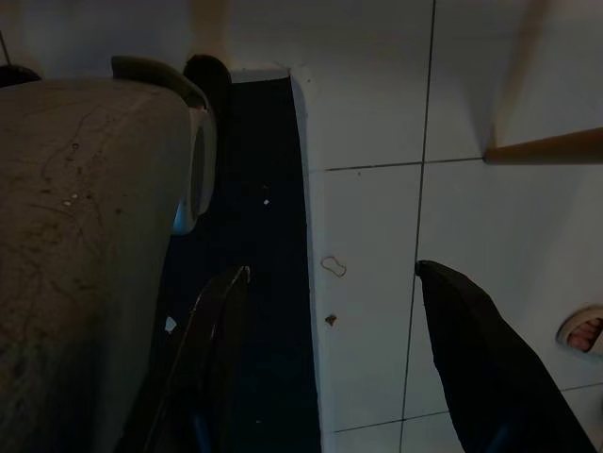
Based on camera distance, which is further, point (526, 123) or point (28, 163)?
point (526, 123)

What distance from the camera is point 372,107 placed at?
0.59 metres

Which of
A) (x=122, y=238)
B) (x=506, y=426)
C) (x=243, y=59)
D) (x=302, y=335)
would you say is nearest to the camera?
(x=506, y=426)

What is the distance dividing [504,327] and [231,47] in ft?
1.79

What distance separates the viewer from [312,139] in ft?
1.94

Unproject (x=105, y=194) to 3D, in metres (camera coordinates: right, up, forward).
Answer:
(-0.047, 0.006, 0.090)

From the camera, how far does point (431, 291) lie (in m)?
0.10

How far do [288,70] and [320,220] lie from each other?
240mm

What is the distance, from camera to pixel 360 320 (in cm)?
73.5

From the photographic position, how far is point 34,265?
0.237 feet

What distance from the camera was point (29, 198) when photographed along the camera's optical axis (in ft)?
0.26

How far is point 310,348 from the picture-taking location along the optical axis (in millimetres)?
744

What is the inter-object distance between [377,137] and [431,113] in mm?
93

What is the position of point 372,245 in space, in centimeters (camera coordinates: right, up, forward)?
(12.5, -4.2, 67.6)

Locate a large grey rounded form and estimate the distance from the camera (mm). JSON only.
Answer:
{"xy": [85, 236], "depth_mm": 82}

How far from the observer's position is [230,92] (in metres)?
0.55

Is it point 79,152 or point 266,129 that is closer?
point 79,152

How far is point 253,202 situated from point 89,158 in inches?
20.45
